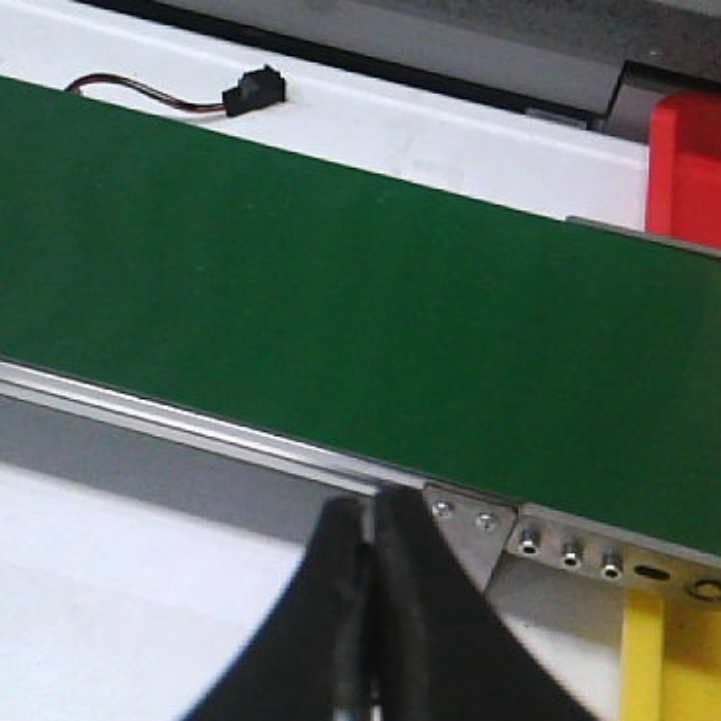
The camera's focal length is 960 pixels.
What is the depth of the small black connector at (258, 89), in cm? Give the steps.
Physical size ~ 3.8 cm
Edge pixels: (222, 101), (283, 81)
Size in the image = sqrt((283 - 222)**2 + (101 - 81)**2) = 64 px
Depth = focal length * physical size / size in the image = 960 * 3.8 / 64 = 57.0 cm
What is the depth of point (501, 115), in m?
0.591
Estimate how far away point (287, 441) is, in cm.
33.5
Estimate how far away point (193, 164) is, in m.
0.421
